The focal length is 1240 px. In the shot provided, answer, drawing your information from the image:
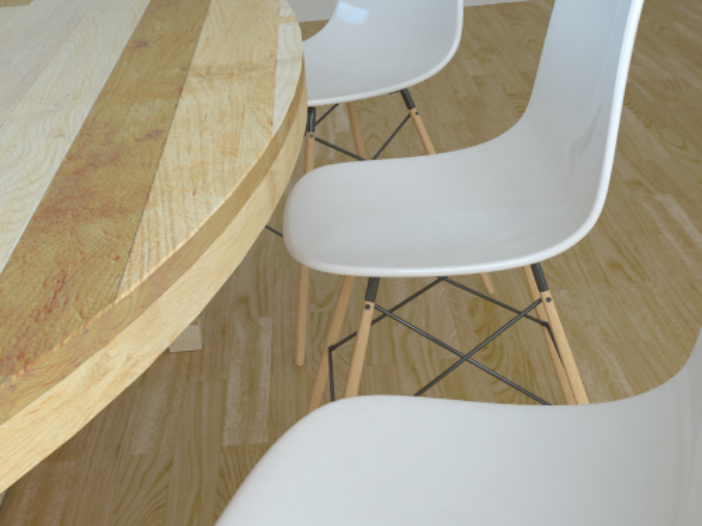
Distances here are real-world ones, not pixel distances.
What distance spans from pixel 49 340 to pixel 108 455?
1.29m

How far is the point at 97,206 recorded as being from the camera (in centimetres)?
105

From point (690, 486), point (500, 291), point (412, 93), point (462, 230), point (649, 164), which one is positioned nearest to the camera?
point (690, 486)

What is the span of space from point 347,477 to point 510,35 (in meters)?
3.43

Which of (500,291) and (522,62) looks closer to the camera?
(500,291)

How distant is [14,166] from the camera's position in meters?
1.17

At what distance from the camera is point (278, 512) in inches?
42.7

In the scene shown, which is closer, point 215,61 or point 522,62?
point 215,61

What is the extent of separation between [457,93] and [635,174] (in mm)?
887

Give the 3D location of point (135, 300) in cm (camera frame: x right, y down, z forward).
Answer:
(-15, 3, 89)

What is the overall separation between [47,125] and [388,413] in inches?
18.0

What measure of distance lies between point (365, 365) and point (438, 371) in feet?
0.44

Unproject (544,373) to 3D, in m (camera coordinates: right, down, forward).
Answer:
(0.33, 0.19, 2.20)

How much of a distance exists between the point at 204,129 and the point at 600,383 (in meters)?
1.14

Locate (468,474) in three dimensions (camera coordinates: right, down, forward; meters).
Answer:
(0.10, 0.18, 1.13)

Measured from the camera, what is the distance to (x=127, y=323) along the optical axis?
2.91 feet

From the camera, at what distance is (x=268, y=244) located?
281cm

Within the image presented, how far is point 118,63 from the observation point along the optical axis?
59.0 inches

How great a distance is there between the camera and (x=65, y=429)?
834 millimetres

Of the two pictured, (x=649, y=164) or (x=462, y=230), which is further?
(x=649, y=164)

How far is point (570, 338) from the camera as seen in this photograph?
2.30 metres

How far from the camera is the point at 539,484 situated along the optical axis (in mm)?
1111

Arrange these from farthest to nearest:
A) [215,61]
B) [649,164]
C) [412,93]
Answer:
[412,93], [649,164], [215,61]
